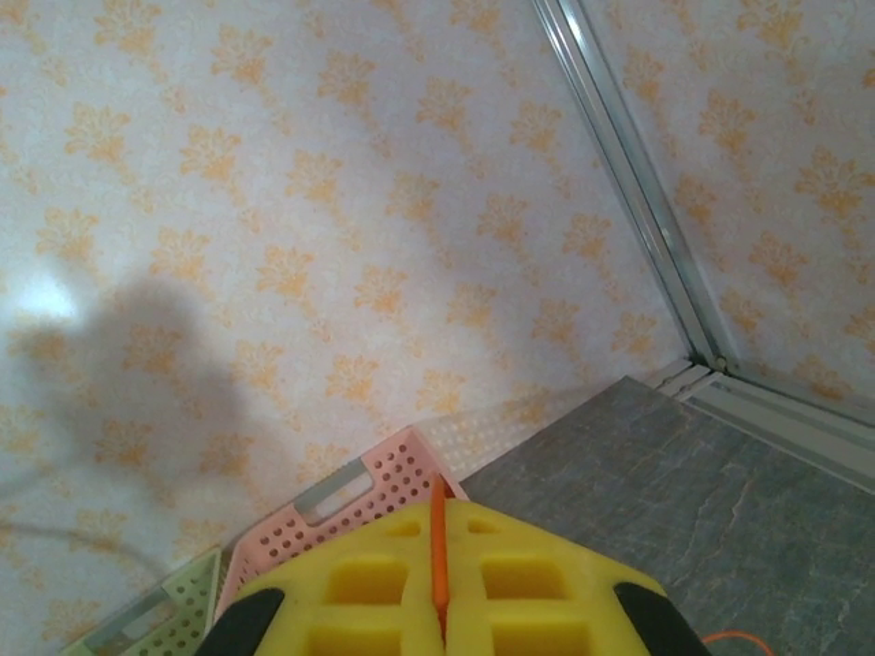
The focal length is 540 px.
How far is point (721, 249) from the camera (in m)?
0.502
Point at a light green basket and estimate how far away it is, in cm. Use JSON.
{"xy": [168, 622], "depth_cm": 51.8}
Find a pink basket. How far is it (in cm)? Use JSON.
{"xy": [402, 463], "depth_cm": 54.9}
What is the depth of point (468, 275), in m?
0.546
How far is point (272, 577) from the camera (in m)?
0.067
